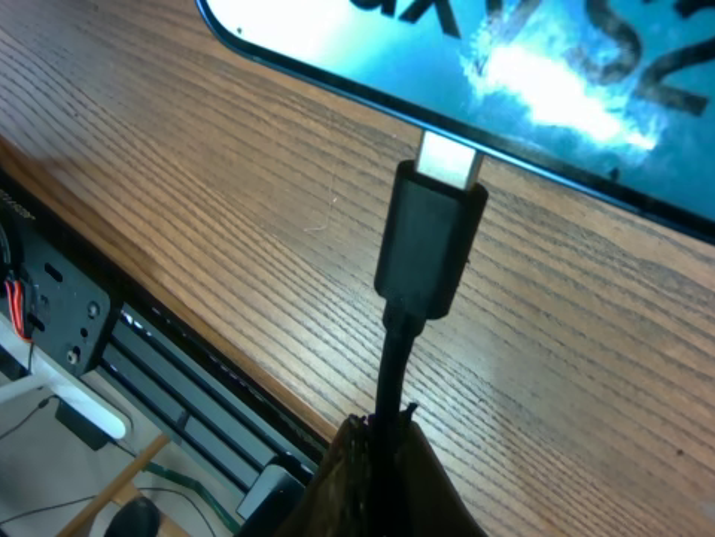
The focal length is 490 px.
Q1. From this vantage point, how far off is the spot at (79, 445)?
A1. The spot at (79, 445) sits about 165.5 cm away.

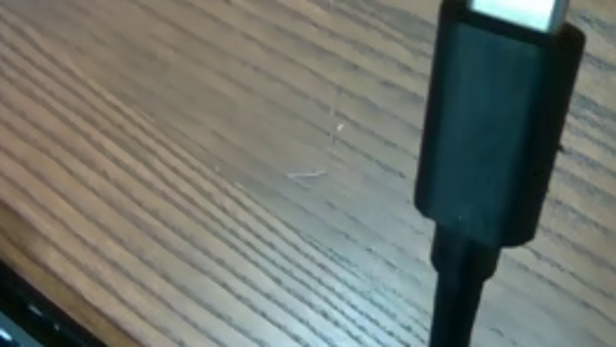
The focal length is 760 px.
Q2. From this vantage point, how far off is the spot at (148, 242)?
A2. The spot at (148, 242) sits about 28.3 cm away.

